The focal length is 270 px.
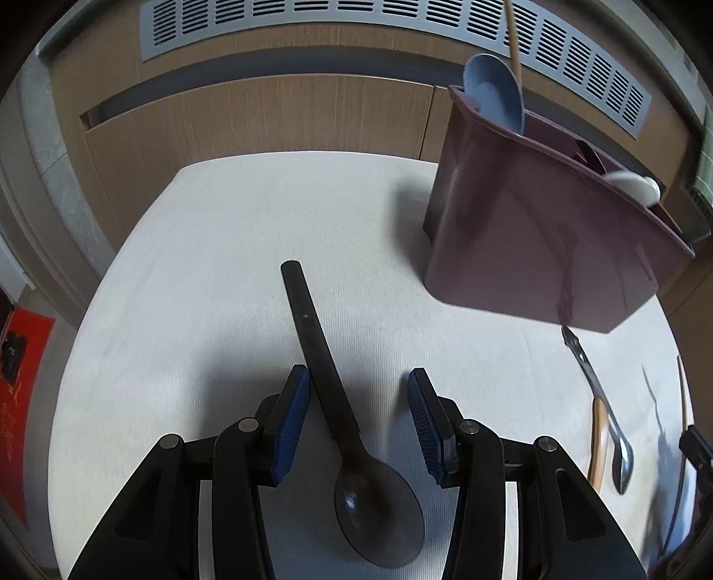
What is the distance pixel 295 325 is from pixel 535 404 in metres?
0.138

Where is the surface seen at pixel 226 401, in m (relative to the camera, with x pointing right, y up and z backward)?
(-0.062, -0.047, -0.112)

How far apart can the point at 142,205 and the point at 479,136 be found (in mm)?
415

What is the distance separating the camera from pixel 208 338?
129mm

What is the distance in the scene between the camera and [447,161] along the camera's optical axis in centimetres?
12.8

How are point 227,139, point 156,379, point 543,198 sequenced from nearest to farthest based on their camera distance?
point 543,198 → point 156,379 → point 227,139

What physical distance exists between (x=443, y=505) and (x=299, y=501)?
61 mm

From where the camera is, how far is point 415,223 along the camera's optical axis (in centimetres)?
19.5

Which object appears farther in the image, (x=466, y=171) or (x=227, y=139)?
(x=227, y=139)

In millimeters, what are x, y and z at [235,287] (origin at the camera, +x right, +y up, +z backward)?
(-72, 8, -149)

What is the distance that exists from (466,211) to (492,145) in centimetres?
3.4

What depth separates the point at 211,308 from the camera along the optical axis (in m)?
0.140

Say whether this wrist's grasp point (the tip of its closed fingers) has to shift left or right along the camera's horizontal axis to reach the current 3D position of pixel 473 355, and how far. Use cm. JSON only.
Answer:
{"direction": "right", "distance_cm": 6.2}

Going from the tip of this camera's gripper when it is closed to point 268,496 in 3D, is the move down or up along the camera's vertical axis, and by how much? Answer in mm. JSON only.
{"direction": "down", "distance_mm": 46}

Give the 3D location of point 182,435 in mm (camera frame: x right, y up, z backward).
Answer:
(-82, -63, -98)

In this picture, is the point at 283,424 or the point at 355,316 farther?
the point at 355,316

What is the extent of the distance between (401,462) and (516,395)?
0.237 ft

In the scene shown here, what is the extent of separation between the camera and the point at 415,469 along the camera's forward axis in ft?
0.332

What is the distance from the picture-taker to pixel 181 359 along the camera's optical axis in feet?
0.394

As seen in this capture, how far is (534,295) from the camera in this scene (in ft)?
0.440

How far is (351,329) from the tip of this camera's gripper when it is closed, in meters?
0.023

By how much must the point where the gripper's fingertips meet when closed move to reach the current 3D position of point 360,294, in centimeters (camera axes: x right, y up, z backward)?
(0.2, 3.9, -2.3)

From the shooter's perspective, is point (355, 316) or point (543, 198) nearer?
point (543, 198)

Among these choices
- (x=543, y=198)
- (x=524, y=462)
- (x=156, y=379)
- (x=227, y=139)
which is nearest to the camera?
(x=524, y=462)

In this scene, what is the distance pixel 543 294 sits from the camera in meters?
0.132

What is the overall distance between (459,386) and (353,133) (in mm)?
243

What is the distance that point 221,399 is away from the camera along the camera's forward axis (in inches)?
4.40
